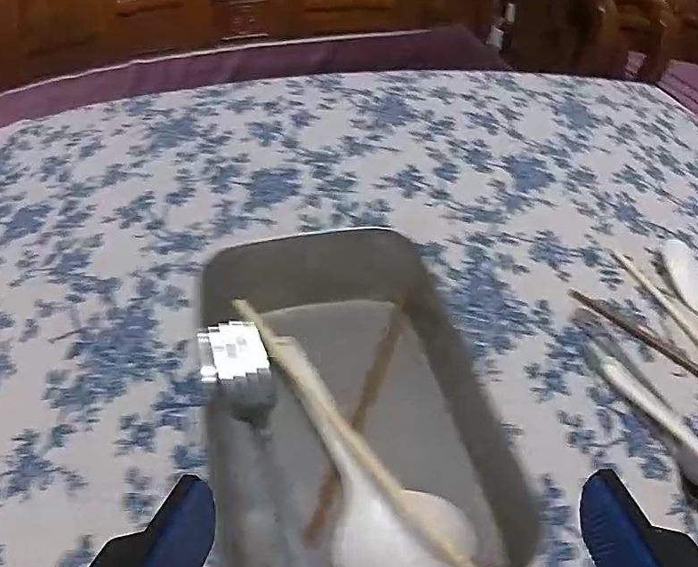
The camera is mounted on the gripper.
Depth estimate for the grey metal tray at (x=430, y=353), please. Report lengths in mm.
Approx. 306 millimetres
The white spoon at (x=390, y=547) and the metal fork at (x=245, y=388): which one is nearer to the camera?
The white spoon
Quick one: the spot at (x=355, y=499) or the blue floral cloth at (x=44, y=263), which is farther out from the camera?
The blue floral cloth at (x=44, y=263)
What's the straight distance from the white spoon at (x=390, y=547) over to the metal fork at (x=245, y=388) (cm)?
Approx. 10.6 centimetres
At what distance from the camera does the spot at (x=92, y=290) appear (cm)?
Approx. 36.1 centimetres
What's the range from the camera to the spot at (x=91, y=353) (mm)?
Approx. 316 millimetres
